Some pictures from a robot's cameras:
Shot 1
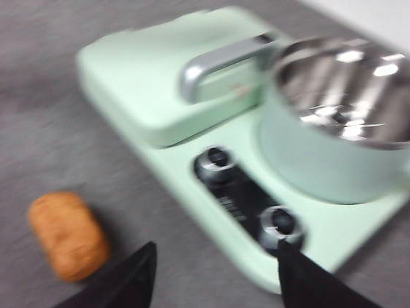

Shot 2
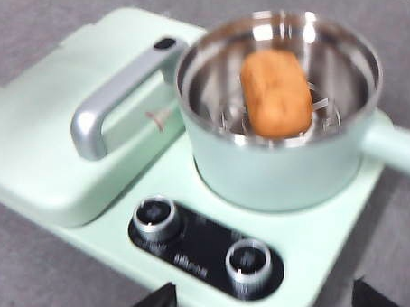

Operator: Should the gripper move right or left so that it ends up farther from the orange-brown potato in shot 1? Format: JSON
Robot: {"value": "right"}
